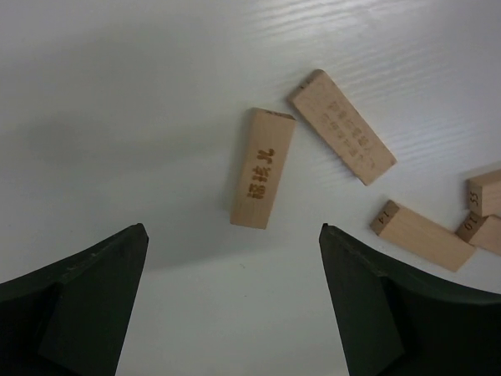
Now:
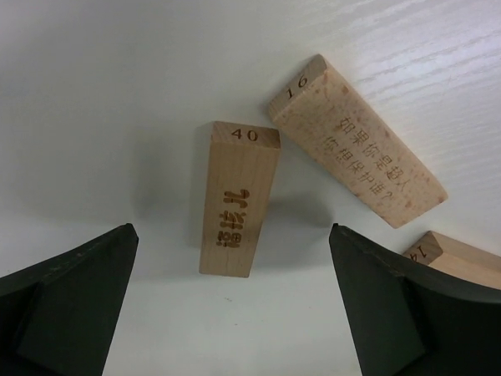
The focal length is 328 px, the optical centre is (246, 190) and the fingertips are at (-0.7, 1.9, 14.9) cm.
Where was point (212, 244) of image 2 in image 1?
[244, 195]
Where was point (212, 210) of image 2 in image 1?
[248, 165]
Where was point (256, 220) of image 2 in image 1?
[277, 174]
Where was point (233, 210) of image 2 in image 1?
[262, 165]
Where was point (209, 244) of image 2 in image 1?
[241, 195]
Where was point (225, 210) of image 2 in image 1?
[256, 165]
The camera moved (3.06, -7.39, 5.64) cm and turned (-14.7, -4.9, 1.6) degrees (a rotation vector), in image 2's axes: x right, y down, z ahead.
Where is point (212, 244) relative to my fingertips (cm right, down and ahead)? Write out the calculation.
In image 1: (244, 195)
Lens distortion: small
Corrected for the turn = (244, 195) rotated by (14.7, 4.9, -1.6) degrees = (272, 109)
Parallax in y = 109 - 244 = -135 px
Pixels from centre = 109 - 190 = -81 px
Depth = (focal length * move down - pixels from centre * move ahead) / parallax = (328 * (-7.39) - (-81) * 5.64) / (-135) = (-2423.92 - (-456.84)) / (-135) = -1967.08 / (-135) = 14.6 cm
Right of the camera = (x - centre x) * depth / focal length = (212 - 246) * 14.6 / 328 = -1.5 cm
Down from the camera = (y - centre y) * depth / focal length = (244 - 190) * 14.6 / 328 = 2.4 cm
Offset = (right, down, depth) - fingertips = (-1.5, 2.4, 14.6) - (-0.7, 1.9, 14.9) = (-0.8, 0.5, -0.3) cm
If I closed now, would that point be between the fingertips? yes
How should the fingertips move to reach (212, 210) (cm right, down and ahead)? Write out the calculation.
In image 1: (248, 165)
Lens distortion: small
Corrected for the turn = (248, 165) rotated by (14.7, 4.9, -1.6) degrees = (275, 76)
Parallax in y = 76 - 210 = -134 px
Pixels from centre = 76 - 190 = -114 px
Depth = (focal length * move down - pixels from centre * move ahead) / parallax = (328 * (-7.39) - (-114) * 5.64) / (-134) = (-2423.92 - (-642.96)) / (-134) = -1780.96 / (-134) = 13.3 cm
Right of the camera = (x - centre x) * depth / focal length = (212 - 246) * 13.3 / 328 = -1.4 cm
Down from the camera = (y - centre y) * depth / focal length = (210 - 190) * 13.3 / 328 = 0.8 cm
Offset = (right, down, depth) - fingertips = (-1.4, 0.8, 13.3) - (-0.7, 1.9, 14.9) = (-0.7, -1.1, -1.6) cm
If I closed now, would that point be between the fingertips? no
